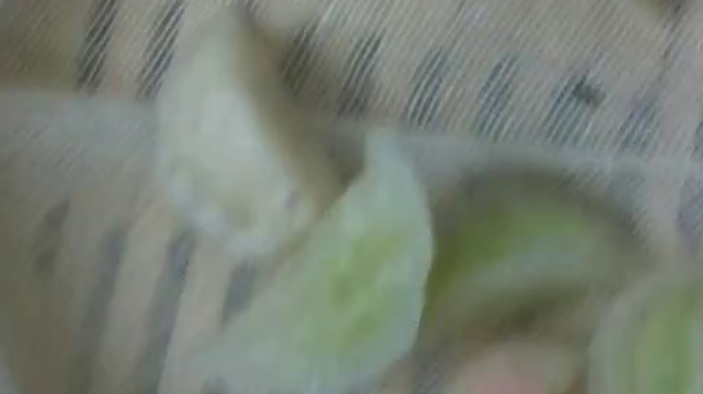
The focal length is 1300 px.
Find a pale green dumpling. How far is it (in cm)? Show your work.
Location: (324, 330)
Edges: (296, 250), (415, 341)
Size in pixels = √((415 − 296)² + (341 − 250)²) = 150 px
True size ≈ 2.8 cm
Depth = focal length × true size ÷ size in pixels = 1300 × 2.8 ÷ 150 = 24.3 cm
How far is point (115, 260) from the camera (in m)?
0.25
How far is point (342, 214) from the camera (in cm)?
23.5
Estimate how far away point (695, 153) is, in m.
0.24
